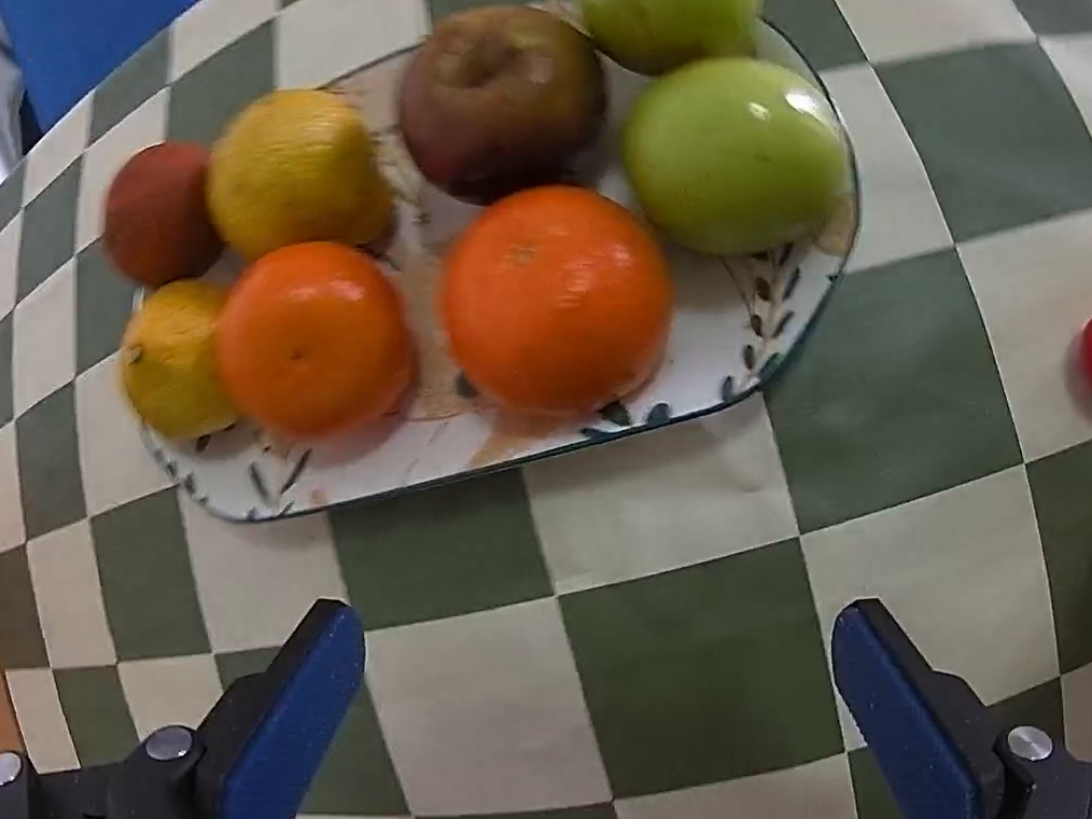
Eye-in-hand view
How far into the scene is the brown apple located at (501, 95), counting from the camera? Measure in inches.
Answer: 6.3 inches.
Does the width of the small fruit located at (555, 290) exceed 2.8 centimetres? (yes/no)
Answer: yes
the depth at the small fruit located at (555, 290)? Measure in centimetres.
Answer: The small fruit located at (555, 290) sits about 15.6 centimetres away.
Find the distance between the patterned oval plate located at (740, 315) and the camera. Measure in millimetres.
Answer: Around 190 millimetres.
